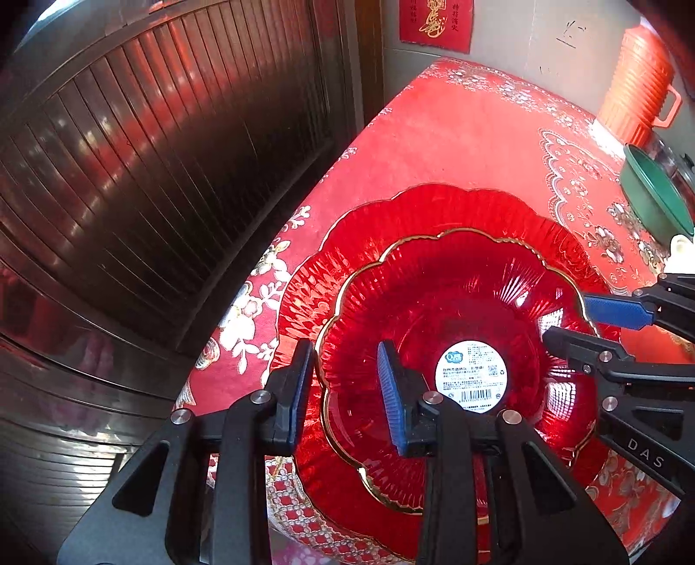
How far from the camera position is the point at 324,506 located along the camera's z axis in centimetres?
8.3

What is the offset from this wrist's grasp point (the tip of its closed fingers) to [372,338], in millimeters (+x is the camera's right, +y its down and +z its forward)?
(16, -5, 15)

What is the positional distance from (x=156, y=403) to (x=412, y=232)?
484 mm

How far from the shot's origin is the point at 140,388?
0.32 m

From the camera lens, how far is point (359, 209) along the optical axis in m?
0.14

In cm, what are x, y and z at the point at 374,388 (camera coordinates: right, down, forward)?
(1.6, 5.6, 13.6)

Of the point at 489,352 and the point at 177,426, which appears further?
the point at 489,352

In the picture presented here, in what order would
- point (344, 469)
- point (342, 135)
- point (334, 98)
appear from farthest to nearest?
point (342, 135), point (334, 98), point (344, 469)

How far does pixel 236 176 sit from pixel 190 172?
9.6 centimetres

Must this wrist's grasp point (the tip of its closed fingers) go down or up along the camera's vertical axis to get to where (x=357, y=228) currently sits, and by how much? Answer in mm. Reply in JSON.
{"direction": "up", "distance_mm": 65}

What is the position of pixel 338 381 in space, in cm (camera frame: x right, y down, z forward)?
(-0.3, 4.9, 13.0)

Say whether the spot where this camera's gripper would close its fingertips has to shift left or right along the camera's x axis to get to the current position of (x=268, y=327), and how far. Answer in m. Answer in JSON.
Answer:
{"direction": "left", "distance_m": 0.049}

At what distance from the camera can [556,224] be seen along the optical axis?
128 mm

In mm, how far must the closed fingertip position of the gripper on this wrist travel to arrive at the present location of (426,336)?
52

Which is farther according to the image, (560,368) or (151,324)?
(151,324)

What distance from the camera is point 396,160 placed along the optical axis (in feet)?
0.77

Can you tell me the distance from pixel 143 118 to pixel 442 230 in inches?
13.41

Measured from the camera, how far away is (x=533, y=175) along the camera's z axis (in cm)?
21.8

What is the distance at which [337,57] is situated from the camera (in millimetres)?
455

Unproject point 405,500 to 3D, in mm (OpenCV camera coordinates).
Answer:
(28, 98, 90)

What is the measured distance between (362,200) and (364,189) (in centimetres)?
1.3

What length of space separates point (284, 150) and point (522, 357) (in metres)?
0.52

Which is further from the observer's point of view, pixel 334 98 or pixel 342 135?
pixel 342 135

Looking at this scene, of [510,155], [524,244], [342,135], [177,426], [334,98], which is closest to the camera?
[177,426]

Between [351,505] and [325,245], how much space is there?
0.414ft

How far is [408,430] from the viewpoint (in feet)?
0.22

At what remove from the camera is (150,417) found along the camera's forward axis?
1.108ft
